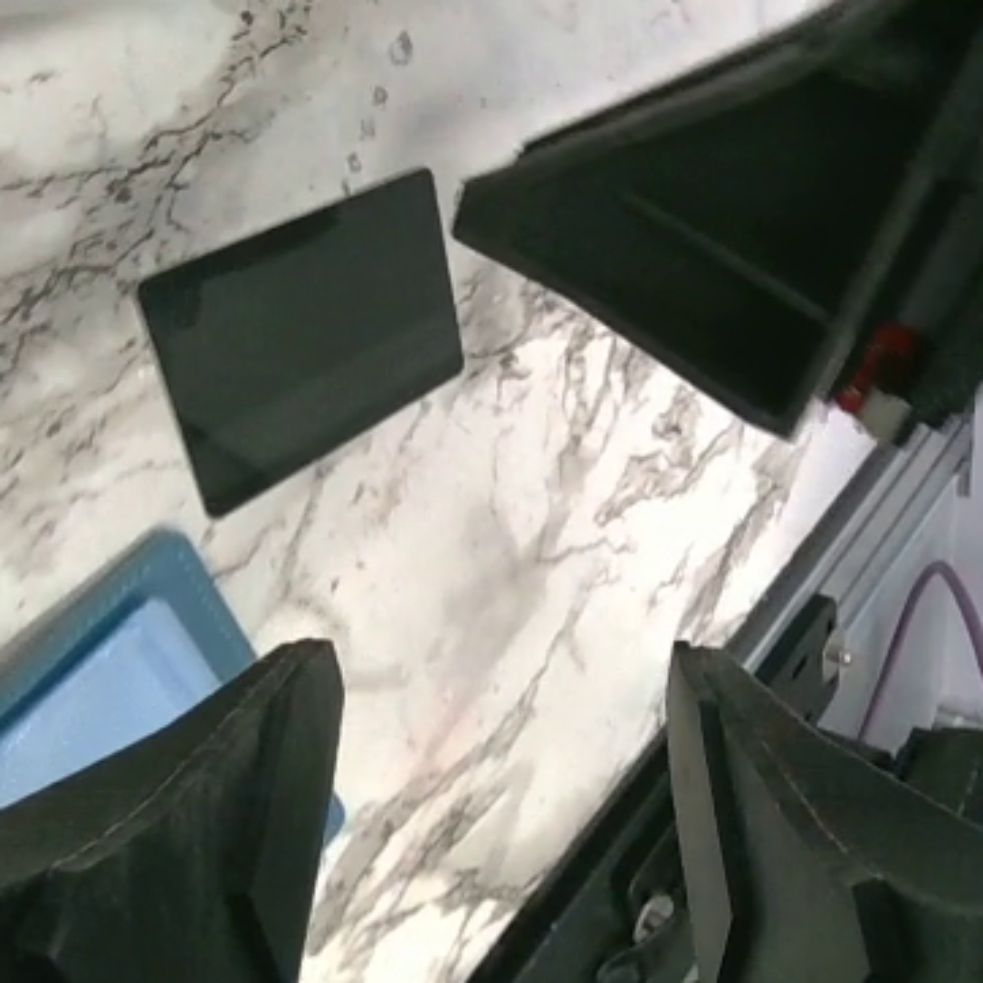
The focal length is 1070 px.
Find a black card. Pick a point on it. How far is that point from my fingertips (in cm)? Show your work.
Where the fingertips would meet: at (501, 670), depth: about 14.9 cm
Black card: at (302, 332), depth: about 23.7 cm
Ahead = object depth - fingertip depth = 23.7 - 14.9 = 8.8 cm
Right of the fingertips: about -4.8 cm
Down from the fingertips: about -6.4 cm
Total distance = sqrt(ahead^2 + right^2 + down^2) = sqrt(8.8^2 + (-4.8)^2 + (-6.4)^2) = 11.9 cm
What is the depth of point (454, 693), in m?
0.314
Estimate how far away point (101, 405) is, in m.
0.202
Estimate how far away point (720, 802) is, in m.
0.114
